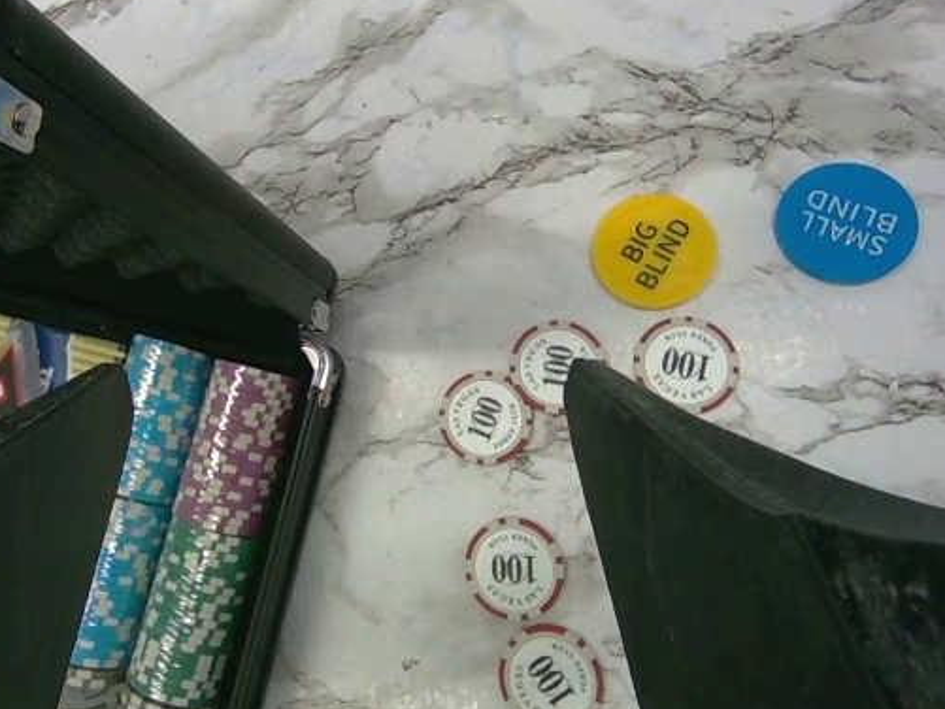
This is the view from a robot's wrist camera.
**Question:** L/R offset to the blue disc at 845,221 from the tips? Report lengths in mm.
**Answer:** 194 millimeters to the right

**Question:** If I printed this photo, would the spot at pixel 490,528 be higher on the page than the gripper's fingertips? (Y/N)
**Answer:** N

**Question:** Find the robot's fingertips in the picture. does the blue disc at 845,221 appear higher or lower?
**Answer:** higher

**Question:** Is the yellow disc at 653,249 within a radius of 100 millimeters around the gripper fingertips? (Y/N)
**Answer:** N

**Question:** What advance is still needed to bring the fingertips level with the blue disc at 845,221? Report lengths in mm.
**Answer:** approx. 125 millimeters

